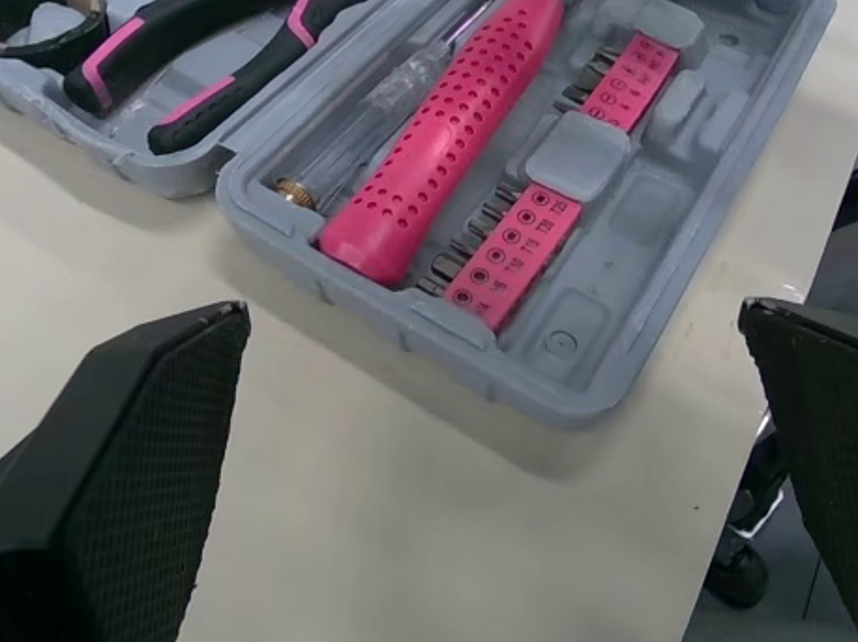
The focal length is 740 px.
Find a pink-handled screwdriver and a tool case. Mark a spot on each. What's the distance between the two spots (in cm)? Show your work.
Pink-handled screwdriver: pixel (377, 234), depth ≈ 19.2 cm
Tool case: pixel (744, 19), depth ≈ 26.7 cm
Offset in the image plane ≈ 15.1 cm
Depth offset = 26.7 − 19.2 = 7.5 cm
Distance = √(offset in the image plane² + depth offset²) = √(15.1² + 7.5²) = 16.9 cm
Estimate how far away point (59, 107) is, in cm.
22.1
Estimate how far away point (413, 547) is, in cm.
16.6
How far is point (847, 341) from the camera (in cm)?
7.9
